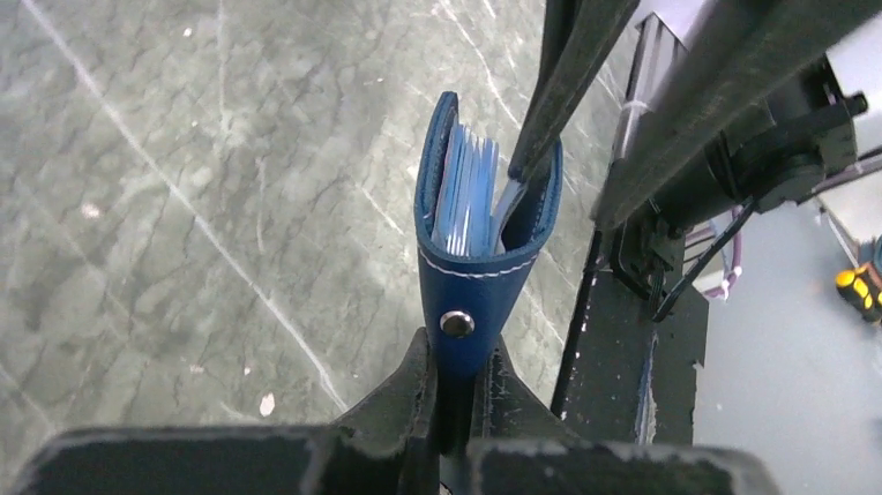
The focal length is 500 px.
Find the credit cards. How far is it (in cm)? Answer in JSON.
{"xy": [468, 196], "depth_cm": 10.8}
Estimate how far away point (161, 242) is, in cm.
18.9
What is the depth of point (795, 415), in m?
0.450
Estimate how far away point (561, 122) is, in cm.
11.3
